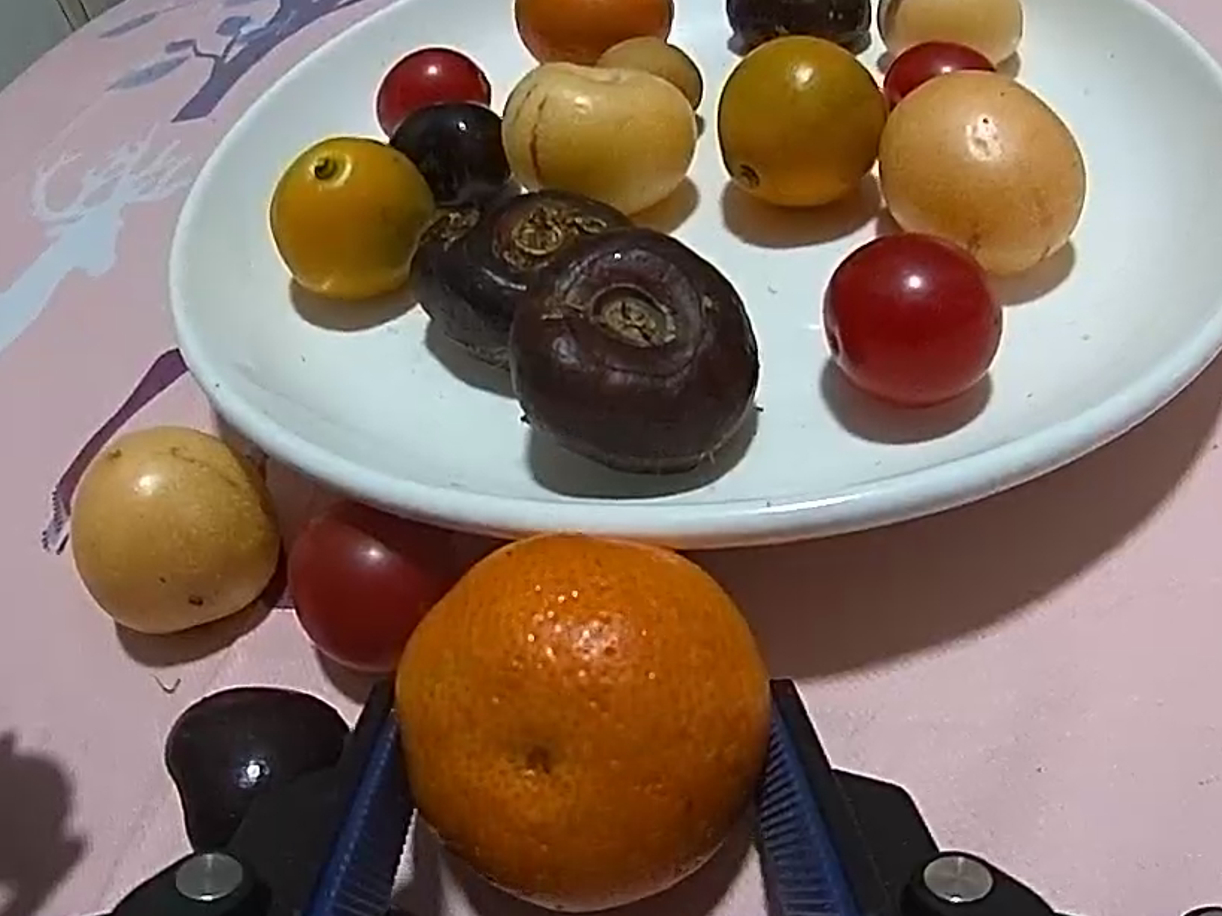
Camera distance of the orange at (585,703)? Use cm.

9.9 cm

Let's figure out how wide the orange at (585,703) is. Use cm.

4.5 cm

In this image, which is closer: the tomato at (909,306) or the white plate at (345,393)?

the tomato

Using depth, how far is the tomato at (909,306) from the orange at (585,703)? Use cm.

8.4 cm

